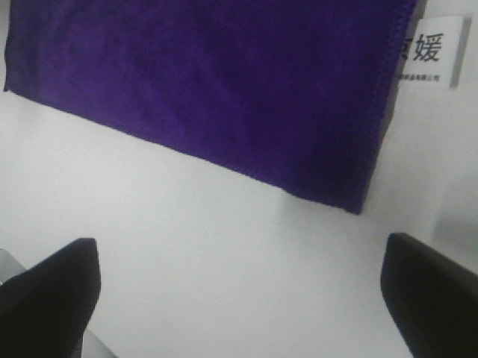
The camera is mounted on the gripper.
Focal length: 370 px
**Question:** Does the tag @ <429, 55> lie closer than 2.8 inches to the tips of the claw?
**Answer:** no

